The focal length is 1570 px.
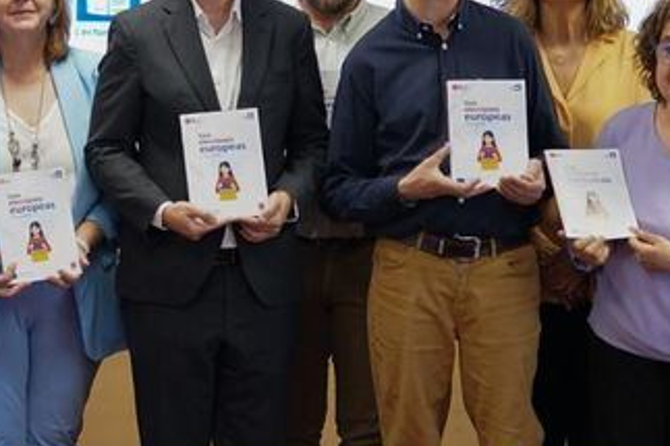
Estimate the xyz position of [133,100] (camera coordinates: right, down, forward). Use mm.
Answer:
(-511, -310, 3965)

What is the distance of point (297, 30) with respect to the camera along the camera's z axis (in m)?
4.12

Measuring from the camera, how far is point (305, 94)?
413cm

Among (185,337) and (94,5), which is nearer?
(185,337)

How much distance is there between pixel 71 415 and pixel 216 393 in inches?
14.8

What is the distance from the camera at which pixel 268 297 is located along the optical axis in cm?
399

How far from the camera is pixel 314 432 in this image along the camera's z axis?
4.75 metres

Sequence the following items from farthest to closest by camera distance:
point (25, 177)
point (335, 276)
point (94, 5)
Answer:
point (94, 5) → point (335, 276) → point (25, 177)

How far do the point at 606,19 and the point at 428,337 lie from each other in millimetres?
1089

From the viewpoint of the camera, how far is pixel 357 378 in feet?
15.0

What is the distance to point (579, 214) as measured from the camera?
3.94 metres

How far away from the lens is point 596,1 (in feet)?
14.8

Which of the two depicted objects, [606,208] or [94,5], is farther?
[94,5]

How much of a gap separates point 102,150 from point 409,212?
806 mm

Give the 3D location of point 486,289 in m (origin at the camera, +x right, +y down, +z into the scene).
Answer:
(0.39, 0.17, 4.07)

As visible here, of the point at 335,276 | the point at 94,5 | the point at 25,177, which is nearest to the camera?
the point at 25,177

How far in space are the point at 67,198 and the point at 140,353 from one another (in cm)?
46

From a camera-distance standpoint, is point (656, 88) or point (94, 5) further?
point (94, 5)

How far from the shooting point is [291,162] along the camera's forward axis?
411cm

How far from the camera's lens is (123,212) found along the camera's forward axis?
3.89 meters

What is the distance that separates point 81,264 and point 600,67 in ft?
5.22

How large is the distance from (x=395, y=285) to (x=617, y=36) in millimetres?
1033

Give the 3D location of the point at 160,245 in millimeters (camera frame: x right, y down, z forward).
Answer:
(-436, 57, 3924)
